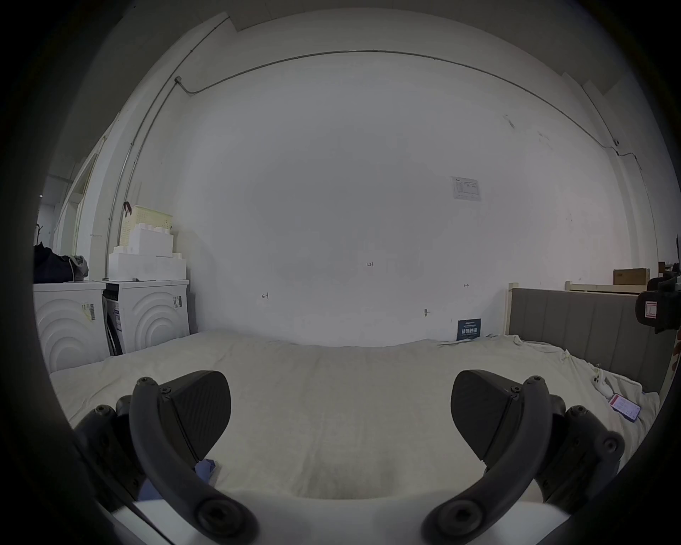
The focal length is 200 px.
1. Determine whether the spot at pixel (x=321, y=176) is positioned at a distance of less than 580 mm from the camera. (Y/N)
N
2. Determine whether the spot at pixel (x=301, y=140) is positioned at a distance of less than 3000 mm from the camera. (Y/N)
Y
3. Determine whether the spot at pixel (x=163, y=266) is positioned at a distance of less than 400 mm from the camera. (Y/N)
N
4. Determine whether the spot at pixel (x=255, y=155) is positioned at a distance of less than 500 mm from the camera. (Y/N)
N
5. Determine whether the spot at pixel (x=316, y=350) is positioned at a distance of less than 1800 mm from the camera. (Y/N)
Y
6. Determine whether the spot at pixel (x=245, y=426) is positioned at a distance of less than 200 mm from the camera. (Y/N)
N
